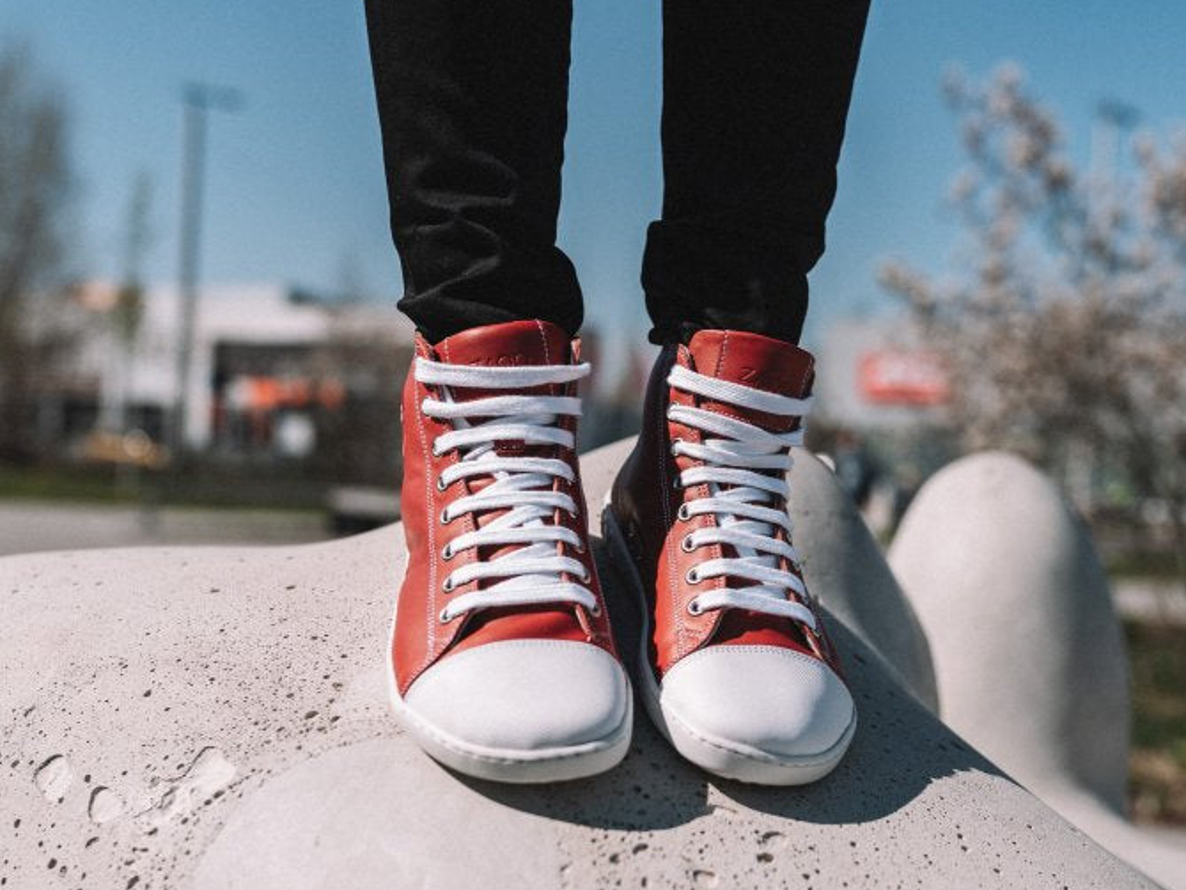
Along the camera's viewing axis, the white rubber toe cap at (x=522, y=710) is 0.814 m out.
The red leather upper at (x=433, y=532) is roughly 0.079 m across.
